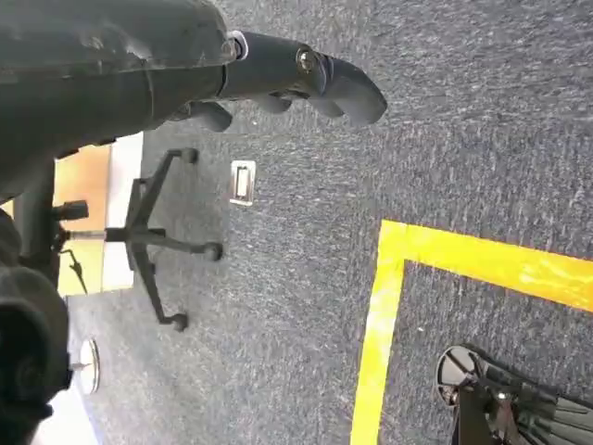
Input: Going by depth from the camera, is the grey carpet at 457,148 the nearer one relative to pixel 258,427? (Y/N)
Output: Y
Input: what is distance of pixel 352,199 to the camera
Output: 774 mm
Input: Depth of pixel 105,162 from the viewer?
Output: 1661 mm
